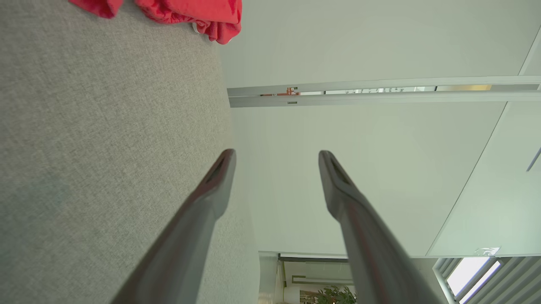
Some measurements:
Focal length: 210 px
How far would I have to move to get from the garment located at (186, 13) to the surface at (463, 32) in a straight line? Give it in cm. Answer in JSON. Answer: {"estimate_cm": 76.3}
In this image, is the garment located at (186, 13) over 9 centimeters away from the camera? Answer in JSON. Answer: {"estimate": true}
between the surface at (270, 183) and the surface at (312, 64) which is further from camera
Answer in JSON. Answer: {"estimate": "surface at (270, 183)"}
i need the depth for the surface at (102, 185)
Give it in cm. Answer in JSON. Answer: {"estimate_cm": 13.9}
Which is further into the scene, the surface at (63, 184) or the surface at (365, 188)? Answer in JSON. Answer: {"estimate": "surface at (365, 188)"}
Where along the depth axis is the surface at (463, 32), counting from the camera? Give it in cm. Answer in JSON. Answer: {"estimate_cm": 56.2}
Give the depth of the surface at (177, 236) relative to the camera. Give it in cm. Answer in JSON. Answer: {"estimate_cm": 6.3}
